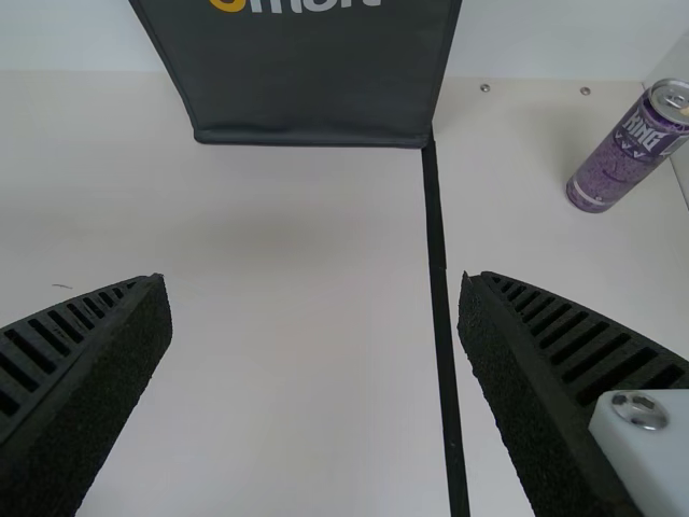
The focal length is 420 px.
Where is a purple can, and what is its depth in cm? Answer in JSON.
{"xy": [626, 156], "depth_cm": 41.6}
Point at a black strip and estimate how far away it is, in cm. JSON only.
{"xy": [441, 302], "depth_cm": 45.5}
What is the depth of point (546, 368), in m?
0.077
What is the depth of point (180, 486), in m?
0.380
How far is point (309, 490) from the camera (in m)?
0.380
